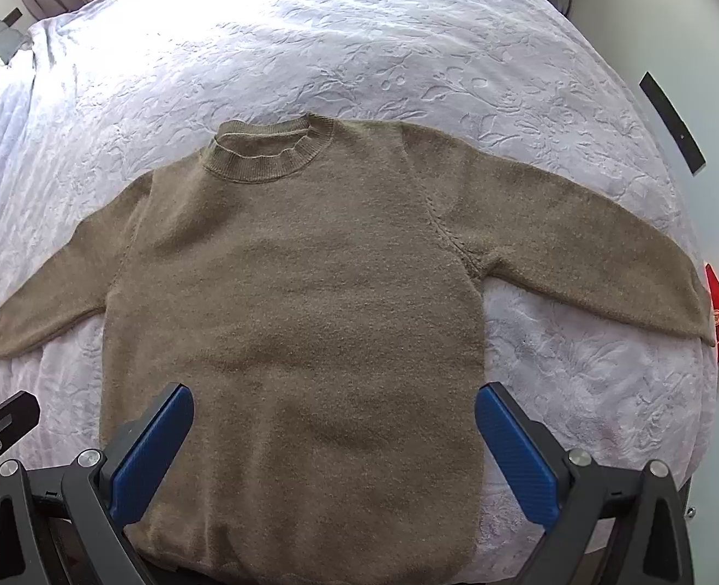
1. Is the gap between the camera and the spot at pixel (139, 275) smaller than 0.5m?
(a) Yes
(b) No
(a) Yes
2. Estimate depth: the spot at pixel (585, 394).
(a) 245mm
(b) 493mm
(a) 245mm
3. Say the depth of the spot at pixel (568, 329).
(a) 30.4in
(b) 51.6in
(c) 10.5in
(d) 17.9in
(c) 10.5in
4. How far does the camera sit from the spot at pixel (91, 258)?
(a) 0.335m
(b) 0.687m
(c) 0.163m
(a) 0.335m
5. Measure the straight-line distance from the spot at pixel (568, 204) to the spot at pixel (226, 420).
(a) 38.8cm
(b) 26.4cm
(a) 38.8cm
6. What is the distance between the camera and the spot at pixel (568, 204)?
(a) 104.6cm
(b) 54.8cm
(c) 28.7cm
(c) 28.7cm
